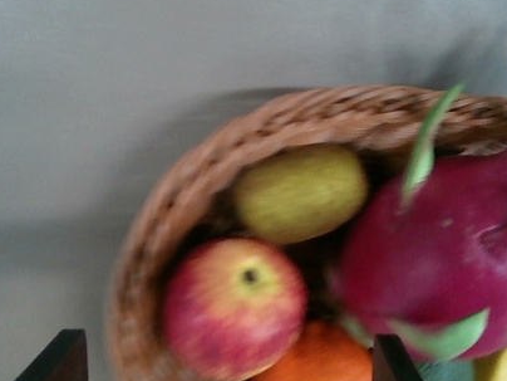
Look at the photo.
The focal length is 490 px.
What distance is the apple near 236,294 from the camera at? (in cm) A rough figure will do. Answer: Close to 23 cm.
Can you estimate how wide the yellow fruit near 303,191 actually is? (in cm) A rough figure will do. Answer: 4 cm wide.
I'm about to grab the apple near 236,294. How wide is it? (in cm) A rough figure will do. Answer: The apple near 236,294: about 7 cm.
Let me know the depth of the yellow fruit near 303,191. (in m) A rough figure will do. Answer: Close to 0.23 m.
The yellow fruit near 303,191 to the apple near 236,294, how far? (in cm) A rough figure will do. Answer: That's roughly 6 cm.
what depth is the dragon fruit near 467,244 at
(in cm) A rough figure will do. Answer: I'd estimate 21 cm.
